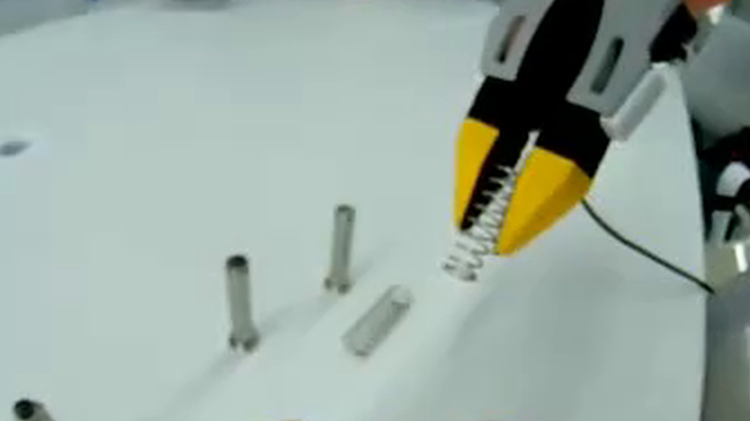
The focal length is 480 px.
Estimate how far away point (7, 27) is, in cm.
71.2
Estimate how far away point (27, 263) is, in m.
0.253
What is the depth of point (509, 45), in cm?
20.0
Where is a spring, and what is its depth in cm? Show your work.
Location: (486, 229)
Endpoints: (457, 278), (513, 166)
Span in pixels = √((513 - 457)² + (278 - 166)²) = 125 px
Real span ≈ 5.3 cm
Distance = focal length × real span / span in pixels = 480 × 5.3 / 125 = 20.4 cm
